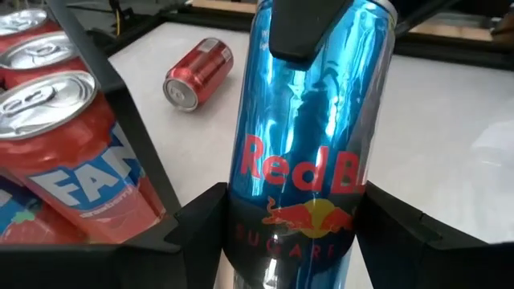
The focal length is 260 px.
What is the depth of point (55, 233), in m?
0.181
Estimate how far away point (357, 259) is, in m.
0.239
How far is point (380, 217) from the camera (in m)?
0.076
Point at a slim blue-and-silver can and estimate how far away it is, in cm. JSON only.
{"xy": [309, 137], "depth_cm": 7.3}
